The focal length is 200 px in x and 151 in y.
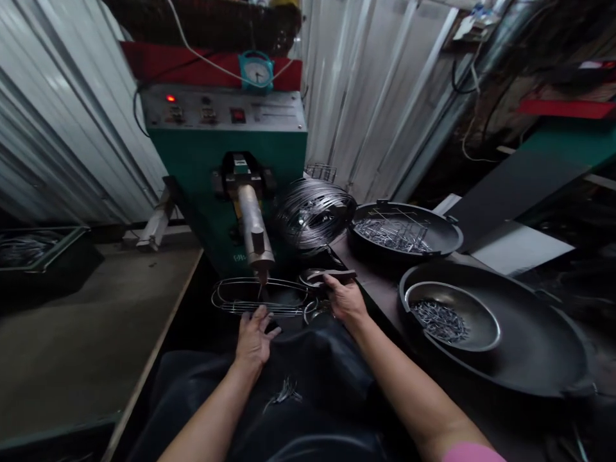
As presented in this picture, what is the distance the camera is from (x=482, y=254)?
158.8 centimetres

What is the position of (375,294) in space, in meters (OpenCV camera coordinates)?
(0.211, 0.264, 0.634)

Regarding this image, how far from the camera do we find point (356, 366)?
40.1cm

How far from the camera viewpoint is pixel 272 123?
1.623 ft

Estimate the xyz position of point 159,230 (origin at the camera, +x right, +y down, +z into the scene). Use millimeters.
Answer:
(-324, -1, 435)

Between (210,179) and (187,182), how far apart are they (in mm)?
61

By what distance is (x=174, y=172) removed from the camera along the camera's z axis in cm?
49.7

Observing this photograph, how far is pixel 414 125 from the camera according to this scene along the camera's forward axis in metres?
1.29

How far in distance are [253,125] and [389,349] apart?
0.65 m

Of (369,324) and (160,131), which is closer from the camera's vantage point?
(369,324)

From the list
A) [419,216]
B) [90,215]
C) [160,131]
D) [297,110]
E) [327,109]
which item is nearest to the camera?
[160,131]

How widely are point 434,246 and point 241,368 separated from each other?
78.8 centimetres

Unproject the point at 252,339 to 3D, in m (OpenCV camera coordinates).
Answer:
(-0.097, 0.251, 0.344)

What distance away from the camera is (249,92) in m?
0.48

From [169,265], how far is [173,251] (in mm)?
144

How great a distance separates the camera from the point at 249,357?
32.5 centimetres

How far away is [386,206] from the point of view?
0.86 m

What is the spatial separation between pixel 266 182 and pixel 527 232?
177.1cm

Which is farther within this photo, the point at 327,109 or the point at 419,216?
the point at 327,109

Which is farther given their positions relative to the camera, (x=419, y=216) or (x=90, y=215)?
(x=90, y=215)

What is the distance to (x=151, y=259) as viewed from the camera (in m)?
1.31

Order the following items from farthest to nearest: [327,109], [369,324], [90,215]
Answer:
[90,215] → [327,109] → [369,324]

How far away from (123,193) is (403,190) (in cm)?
191.1
